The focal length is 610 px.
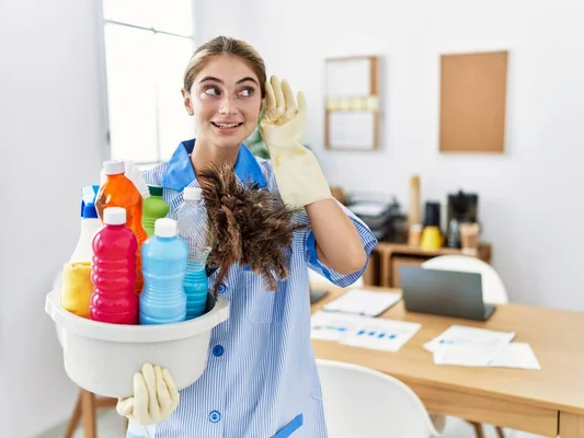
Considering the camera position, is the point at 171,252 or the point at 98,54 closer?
the point at 171,252

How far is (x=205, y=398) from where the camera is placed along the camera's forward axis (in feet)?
3.34

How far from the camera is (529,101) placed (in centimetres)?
312

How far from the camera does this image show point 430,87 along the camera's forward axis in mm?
3350

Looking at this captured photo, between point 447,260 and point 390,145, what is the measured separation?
1148 millimetres

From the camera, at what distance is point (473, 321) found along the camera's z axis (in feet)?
6.46

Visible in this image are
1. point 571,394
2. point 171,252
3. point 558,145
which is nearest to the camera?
point 171,252

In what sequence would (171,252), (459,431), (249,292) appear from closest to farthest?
(171,252) < (249,292) < (459,431)

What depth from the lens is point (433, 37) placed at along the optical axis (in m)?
3.31

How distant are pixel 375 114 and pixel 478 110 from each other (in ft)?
1.88

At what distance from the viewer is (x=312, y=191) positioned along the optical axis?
3.19 feet

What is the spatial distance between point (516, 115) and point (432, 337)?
70.3 inches

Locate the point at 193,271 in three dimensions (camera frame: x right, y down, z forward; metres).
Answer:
(-0.14, 0.07, 0.87)

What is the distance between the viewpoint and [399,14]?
338 centimetres

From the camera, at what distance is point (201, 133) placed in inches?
40.7

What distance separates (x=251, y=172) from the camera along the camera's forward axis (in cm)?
108

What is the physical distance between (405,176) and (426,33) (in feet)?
2.60

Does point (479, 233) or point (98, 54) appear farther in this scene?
point (479, 233)

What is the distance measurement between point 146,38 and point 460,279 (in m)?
2.09

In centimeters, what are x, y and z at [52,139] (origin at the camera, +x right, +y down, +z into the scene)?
(-101, -34, 253)

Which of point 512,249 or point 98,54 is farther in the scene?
point 512,249

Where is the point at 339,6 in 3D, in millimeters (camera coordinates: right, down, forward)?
(274, -1239, 3529)

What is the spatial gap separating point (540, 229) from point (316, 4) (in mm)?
1802
